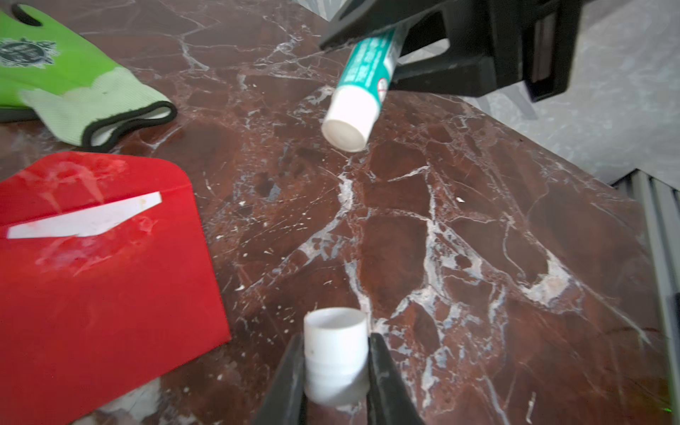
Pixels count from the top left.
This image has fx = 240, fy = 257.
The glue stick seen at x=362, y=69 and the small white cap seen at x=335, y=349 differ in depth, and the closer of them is the small white cap.
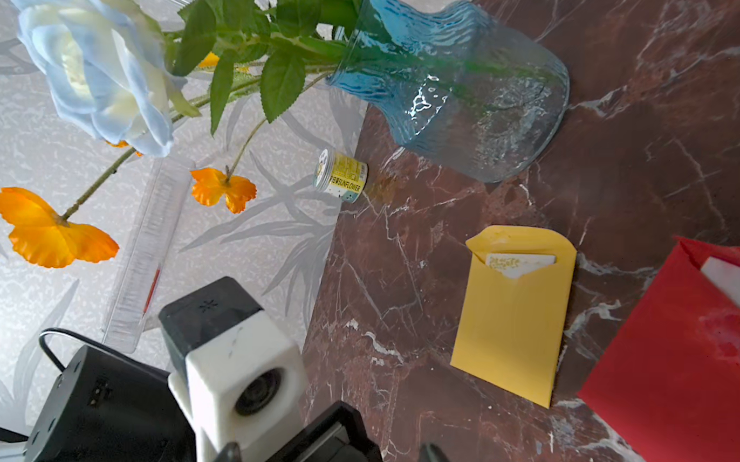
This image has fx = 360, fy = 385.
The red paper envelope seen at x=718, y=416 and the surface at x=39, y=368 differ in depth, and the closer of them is the red paper envelope seen at x=718, y=416.
